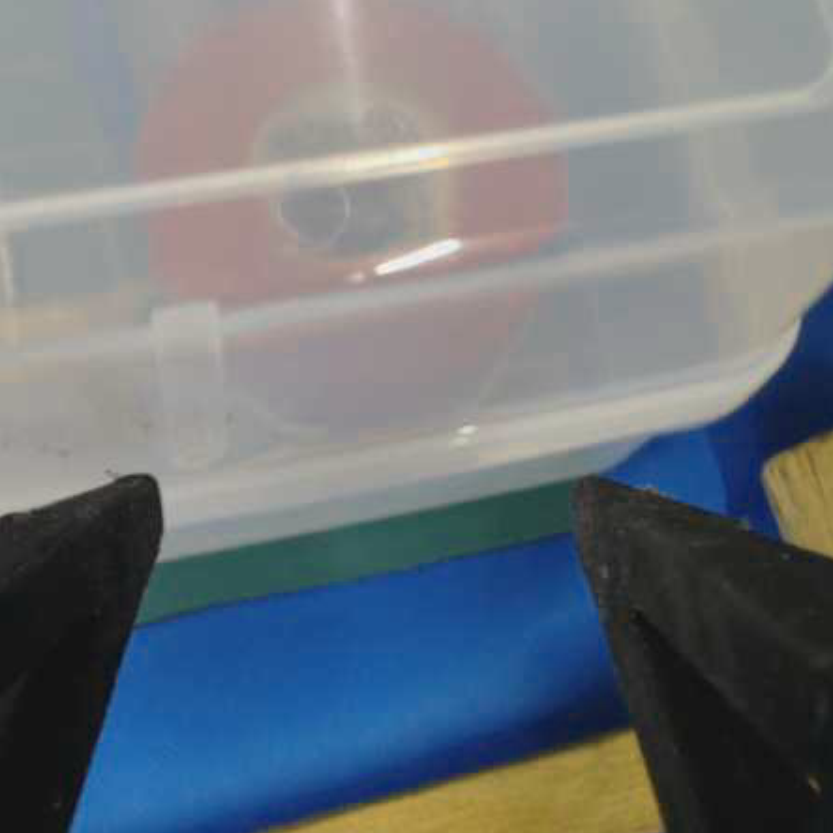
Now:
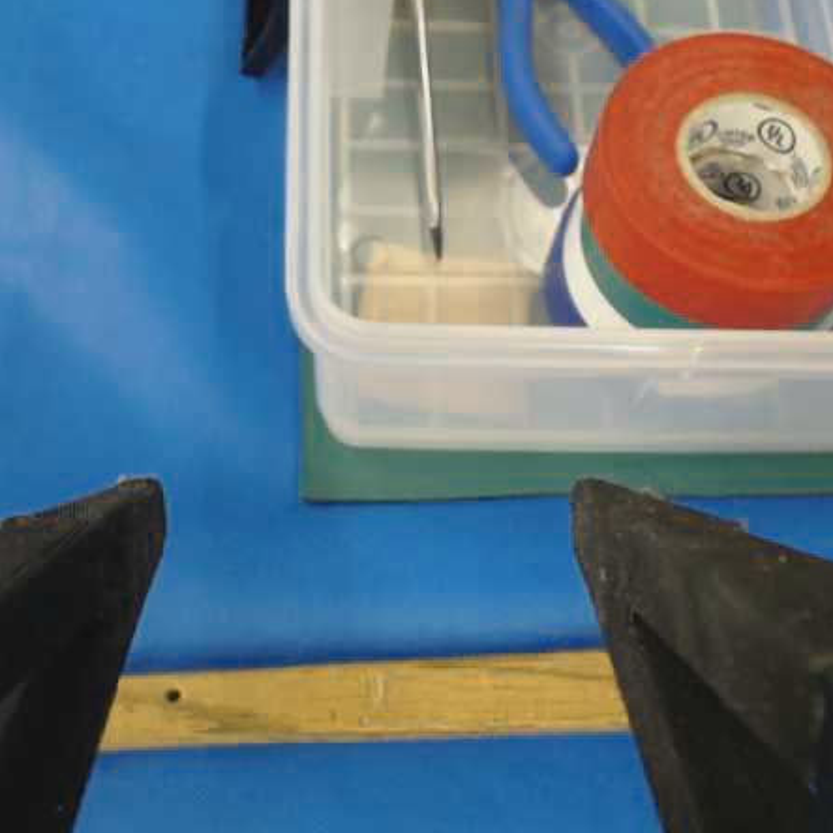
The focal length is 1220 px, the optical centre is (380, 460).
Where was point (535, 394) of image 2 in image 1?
hidden
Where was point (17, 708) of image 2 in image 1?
on the gripper
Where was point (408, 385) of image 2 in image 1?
out of view
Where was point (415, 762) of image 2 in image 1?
out of view
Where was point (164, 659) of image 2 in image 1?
out of view
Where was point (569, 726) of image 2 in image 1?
out of view
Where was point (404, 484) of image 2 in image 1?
hidden
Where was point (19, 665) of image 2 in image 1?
on the gripper
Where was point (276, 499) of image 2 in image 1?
out of view
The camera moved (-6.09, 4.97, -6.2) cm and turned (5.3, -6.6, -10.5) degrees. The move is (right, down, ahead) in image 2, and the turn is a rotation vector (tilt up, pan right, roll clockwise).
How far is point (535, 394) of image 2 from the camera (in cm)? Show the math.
Match in image 1: hidden, so can't triangulate
Depth by eye ≈ 30.0 cm
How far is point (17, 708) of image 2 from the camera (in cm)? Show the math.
Match in image 1: it moves with the camera, so can't triangulate
Depth by eye ≈ 12.5 cm
